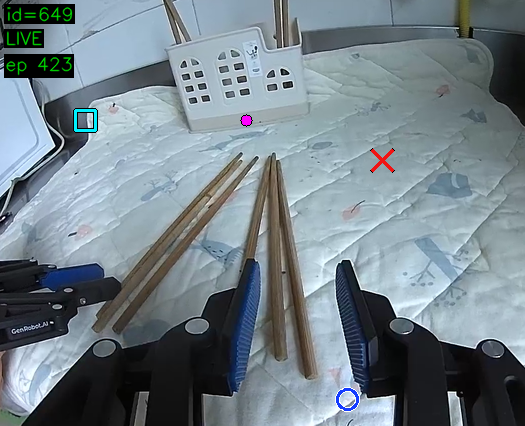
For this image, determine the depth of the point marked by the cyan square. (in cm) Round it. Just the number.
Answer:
63
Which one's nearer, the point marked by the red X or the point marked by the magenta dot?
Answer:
point marked by the red X
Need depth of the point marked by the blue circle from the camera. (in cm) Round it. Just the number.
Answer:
14
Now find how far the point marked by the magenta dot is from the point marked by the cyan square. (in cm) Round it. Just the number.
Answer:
45
